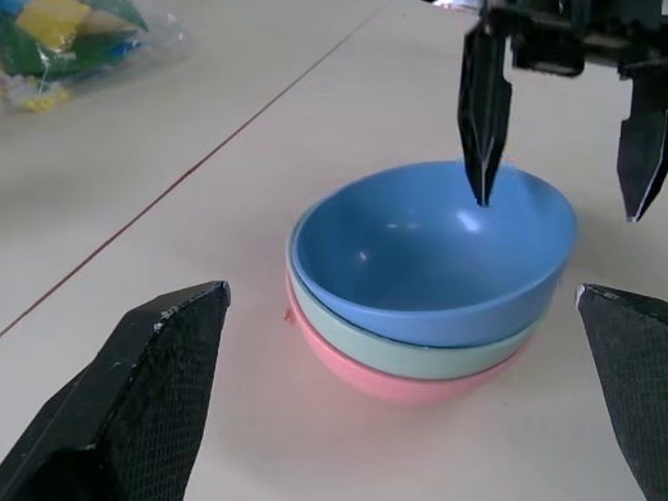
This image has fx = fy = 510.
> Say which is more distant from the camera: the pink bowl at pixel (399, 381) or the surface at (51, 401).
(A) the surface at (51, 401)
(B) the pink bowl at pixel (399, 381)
B
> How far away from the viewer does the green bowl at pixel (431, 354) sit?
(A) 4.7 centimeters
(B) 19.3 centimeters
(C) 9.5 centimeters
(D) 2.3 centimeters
B
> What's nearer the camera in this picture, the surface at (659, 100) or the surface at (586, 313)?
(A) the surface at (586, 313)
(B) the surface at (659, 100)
A
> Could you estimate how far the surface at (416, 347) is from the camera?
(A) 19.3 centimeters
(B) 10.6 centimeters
A
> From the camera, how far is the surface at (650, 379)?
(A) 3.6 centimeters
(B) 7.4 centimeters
B
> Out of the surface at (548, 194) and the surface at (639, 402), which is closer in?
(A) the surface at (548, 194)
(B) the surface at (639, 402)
B
